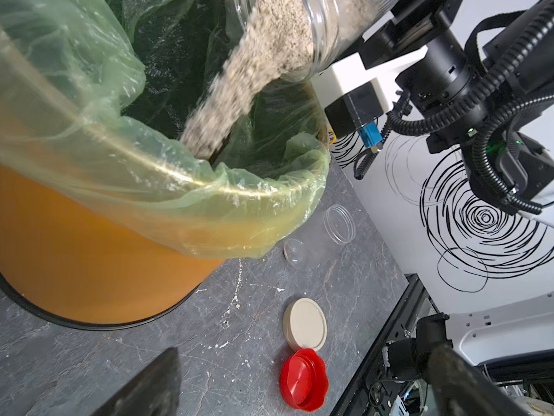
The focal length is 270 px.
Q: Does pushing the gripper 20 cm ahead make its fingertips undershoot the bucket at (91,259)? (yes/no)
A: No
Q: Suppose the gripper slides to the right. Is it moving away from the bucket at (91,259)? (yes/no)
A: Yes
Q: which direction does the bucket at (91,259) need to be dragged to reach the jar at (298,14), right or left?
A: right
